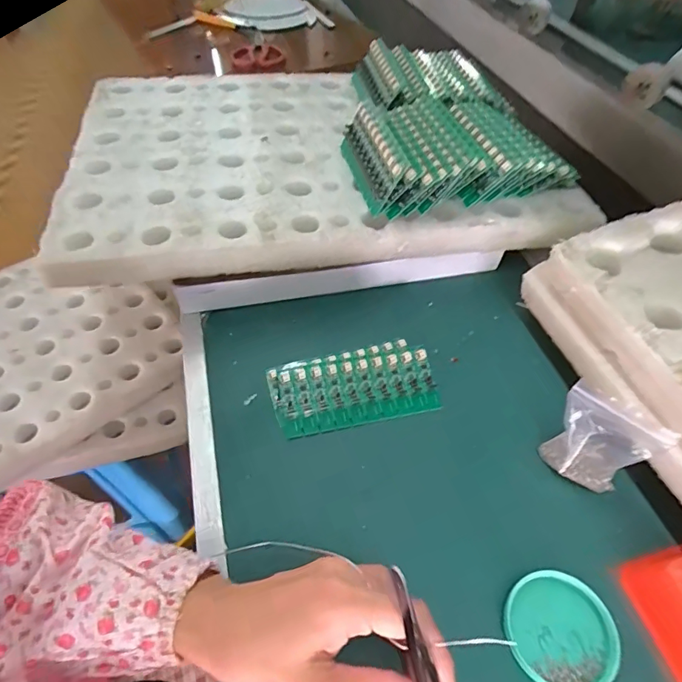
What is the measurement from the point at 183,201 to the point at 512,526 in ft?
1.354

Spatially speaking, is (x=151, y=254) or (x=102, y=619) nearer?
(x=102, y=619)

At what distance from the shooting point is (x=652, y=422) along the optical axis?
295mm

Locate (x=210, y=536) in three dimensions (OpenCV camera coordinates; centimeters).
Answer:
(-9.5, 14.1, 32.8)

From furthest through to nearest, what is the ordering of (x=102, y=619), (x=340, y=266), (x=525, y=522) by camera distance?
(x=340, y=266) → (x=525, y=522) → (x=102, y=619)

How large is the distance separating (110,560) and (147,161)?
398 mm

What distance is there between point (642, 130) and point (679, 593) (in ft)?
2.086

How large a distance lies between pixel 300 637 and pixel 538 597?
17.5 centimetres

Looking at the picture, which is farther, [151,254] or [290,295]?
[290,295]

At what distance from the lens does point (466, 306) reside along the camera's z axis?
473 millimetres

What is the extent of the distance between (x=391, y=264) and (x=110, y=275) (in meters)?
0.267

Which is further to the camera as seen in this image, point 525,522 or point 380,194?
point 380,194

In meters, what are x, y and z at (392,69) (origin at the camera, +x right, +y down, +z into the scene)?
(0.068, -0.356, 0.594)

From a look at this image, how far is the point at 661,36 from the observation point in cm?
95.9

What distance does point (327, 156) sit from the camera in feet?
1.687

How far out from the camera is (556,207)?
47.9 centimetres

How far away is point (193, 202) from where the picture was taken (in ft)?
1.457

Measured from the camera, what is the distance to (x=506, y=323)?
1.520 ft

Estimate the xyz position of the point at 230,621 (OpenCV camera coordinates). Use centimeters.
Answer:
(-5.8, 14.7, 23.8)

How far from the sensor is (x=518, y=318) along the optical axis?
0.468 meters

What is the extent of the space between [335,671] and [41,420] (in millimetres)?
509

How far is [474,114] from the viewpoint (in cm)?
50.7

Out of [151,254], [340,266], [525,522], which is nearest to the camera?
[525,522]
